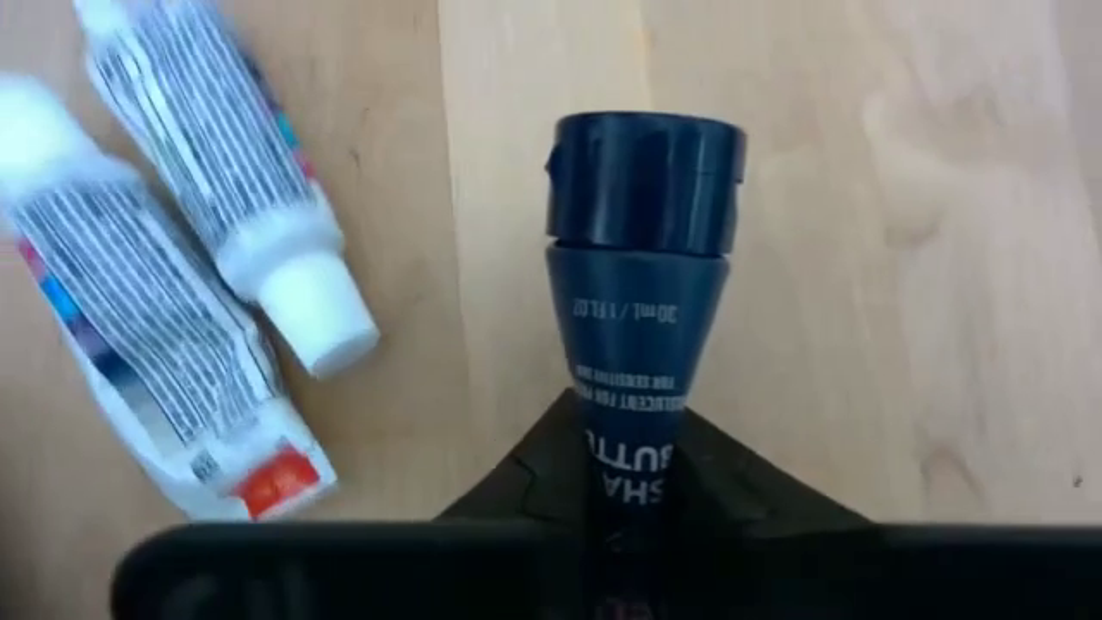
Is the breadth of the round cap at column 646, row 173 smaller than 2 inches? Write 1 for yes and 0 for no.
1
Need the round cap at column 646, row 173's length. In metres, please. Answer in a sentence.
In the real world, the longest dimension of the round cap at column 646, row 173 is about 0.025 metres.
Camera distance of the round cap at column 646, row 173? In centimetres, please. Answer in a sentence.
The camera is separated from the round cap at column 646, row 173 by 6.9 centimetres.
